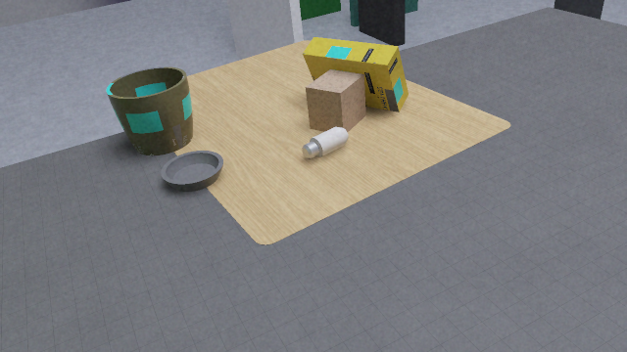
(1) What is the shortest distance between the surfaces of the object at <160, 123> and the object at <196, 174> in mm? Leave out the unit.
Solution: 33
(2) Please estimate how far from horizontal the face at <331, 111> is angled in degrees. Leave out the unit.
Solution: 90
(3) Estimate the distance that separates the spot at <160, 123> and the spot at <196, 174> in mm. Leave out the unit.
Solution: 72
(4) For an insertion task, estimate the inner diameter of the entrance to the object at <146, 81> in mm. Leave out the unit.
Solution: 78
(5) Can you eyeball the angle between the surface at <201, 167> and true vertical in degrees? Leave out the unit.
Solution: 88
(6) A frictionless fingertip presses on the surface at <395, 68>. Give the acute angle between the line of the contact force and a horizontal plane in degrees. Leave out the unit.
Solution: 0
